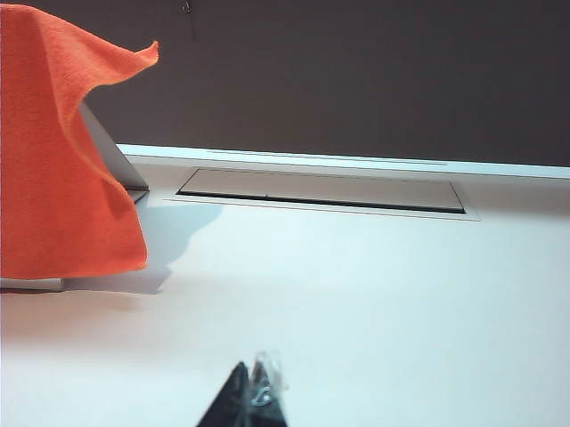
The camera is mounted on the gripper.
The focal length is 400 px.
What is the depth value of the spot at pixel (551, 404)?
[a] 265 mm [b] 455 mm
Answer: [a]
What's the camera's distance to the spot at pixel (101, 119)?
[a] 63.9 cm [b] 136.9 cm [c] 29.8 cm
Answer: [a]
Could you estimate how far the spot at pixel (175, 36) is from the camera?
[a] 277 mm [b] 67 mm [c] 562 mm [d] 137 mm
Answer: [c]
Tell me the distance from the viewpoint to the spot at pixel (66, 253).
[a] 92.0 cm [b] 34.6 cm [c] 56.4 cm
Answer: [b]
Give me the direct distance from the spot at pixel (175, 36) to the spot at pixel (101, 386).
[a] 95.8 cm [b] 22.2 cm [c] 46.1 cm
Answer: [c]
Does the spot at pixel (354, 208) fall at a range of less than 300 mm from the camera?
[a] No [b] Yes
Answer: [a]
